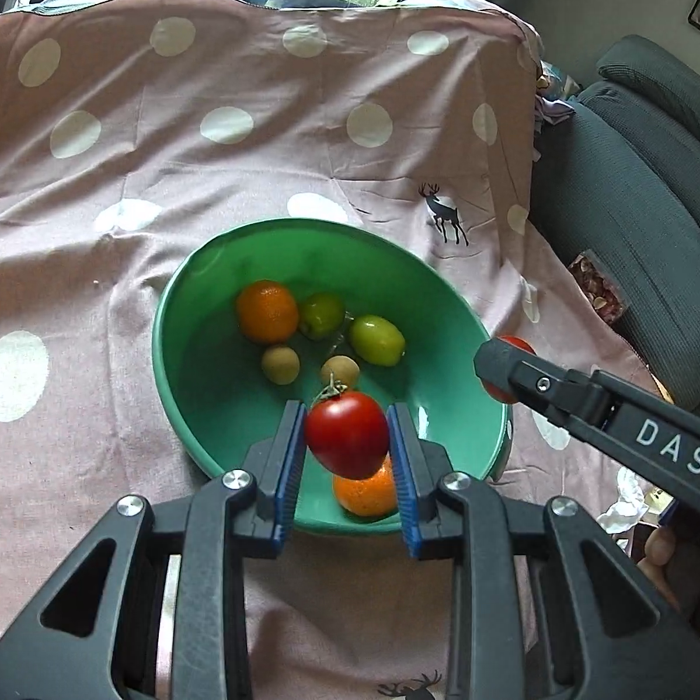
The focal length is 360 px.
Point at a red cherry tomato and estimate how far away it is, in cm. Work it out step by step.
Position in the image: (345, 429)
Edge pixels: (311, 452), (386, 423)
Span in pixels = sqrt((386 - 311)^2 + (452 - 423)^2) = 80 px
Actual span ≈ 2.6 cm
Distance from the camera = focal length * actual span / span in pixels = 360 * 2.6 / 80 = 11.7 cm
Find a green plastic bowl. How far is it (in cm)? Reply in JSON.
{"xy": [222, 406], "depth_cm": 21.2}
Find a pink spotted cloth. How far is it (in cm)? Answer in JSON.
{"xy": [180, 129], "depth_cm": 35.6}
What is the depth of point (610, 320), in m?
0.48
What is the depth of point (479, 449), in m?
0.19
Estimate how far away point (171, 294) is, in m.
0.16
